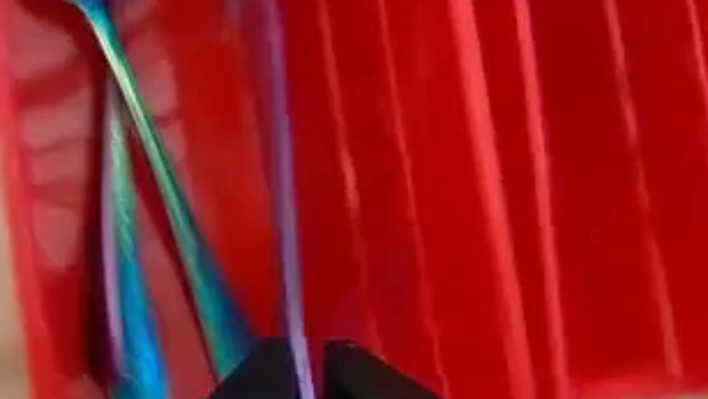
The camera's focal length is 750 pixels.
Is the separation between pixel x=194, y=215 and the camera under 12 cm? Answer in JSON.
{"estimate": false}

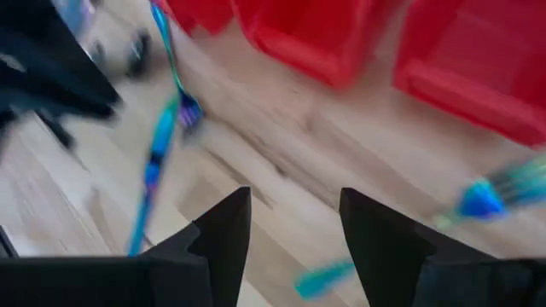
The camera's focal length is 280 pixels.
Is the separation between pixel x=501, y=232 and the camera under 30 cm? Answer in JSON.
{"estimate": true}

